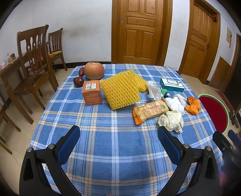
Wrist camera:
### what length is the orange box at (92,94)
[1] 0.247 m
[2] 0.481 m
[3] 0.127 m
[4] 0.065 m
[4]

